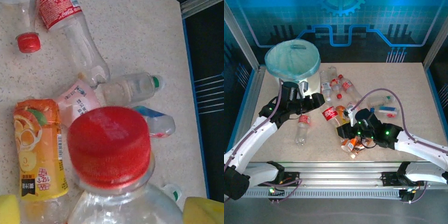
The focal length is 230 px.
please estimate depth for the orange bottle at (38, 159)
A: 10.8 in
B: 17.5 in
A
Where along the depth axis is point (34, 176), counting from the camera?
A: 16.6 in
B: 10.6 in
B
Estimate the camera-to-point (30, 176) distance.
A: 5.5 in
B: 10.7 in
B
